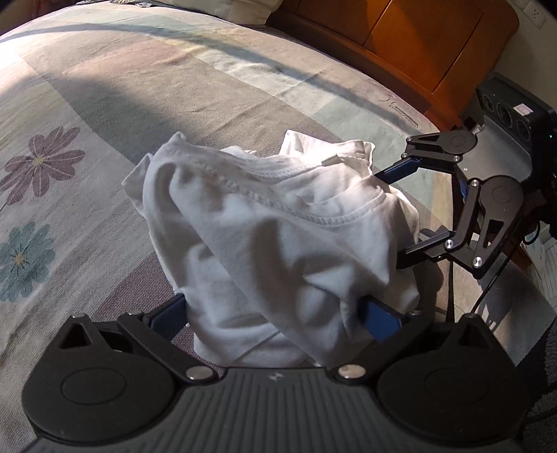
The range from the camera to the wide bed seen at (x=146, y=79) is 0.28 m.
The range from the camera to the white T-shirt seen at (x=279, y=237) is 0.12 m.
Between the spot at pixel (x=67, y=141) and the wooden headboard seen at (x=400, y=38), the one that lies farther from the camera is the wooden headboard seen at (x=400, y=38).
From the camera's viewpoint, the farther of the spot at pixel (x=255, y=220) and the spot at pixel (x=190, y=120) is the spot at pixel (x=190, y=120).
The distance between the lens and the spot at pixel (x=128, y=38) is 0.35 m.
Between the spot at pixel (x=410, y=278) and the spot at pixel (x=180, y=208), the more distant from the lens is the spot at pixel (x=410, y=278).
In this image, the depth of the spot at pixel (x=182, y=104) is roughly 0.27 m.
